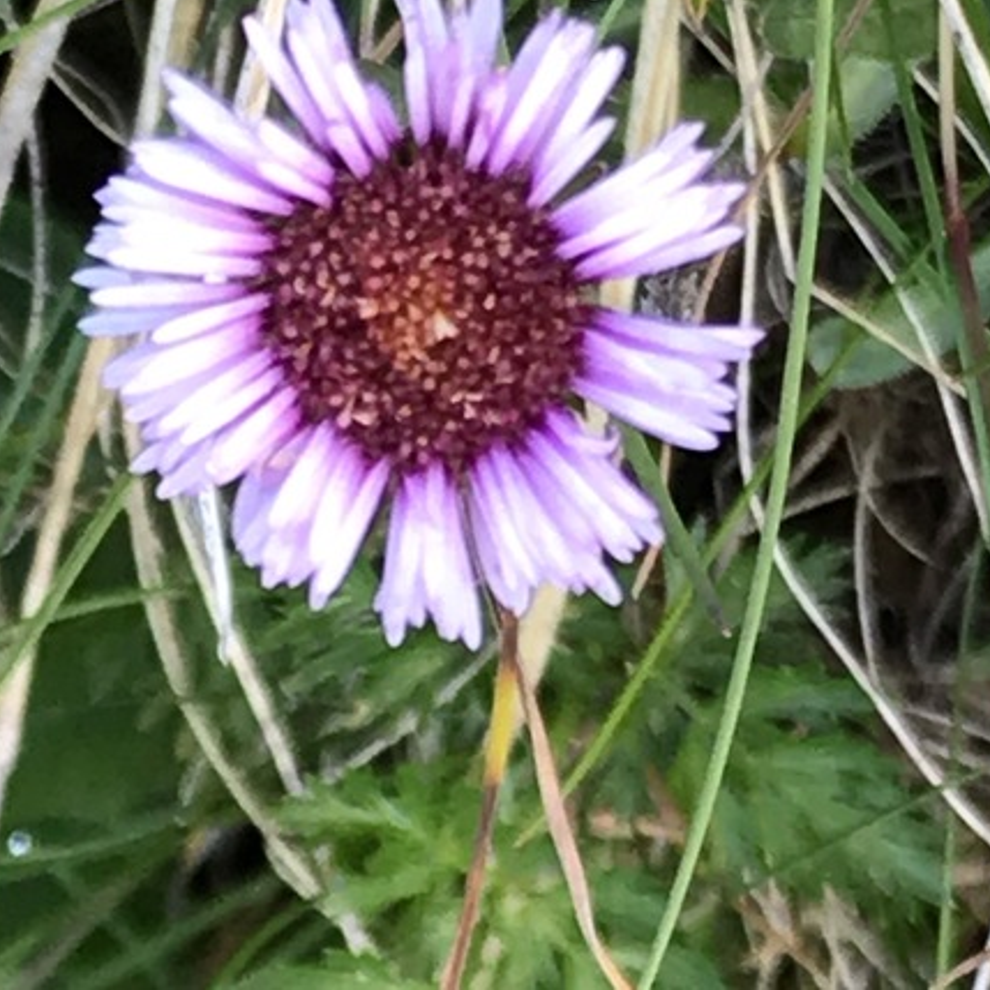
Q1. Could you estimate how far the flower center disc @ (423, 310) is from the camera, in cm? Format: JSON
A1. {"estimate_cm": 11.3}

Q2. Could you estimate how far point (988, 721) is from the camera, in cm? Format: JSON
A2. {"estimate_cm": 13.9}

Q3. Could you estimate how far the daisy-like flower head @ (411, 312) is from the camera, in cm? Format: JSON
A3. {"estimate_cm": 11.3}

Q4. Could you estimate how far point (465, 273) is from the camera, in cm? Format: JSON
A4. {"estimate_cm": 11.1}

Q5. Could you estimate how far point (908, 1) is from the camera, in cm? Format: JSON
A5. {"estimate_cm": 12.3}

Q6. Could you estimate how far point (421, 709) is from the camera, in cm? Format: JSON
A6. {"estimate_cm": 13.3}

